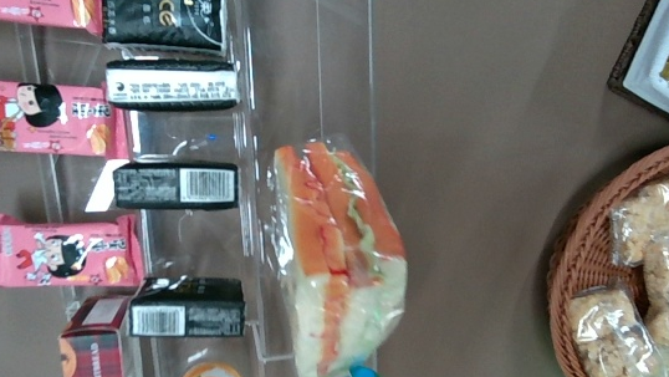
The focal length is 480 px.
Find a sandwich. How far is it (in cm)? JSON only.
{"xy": [342, 259], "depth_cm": 20.2}
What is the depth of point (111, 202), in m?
0.419
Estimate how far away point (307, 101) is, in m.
0.427
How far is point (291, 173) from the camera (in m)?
0.258
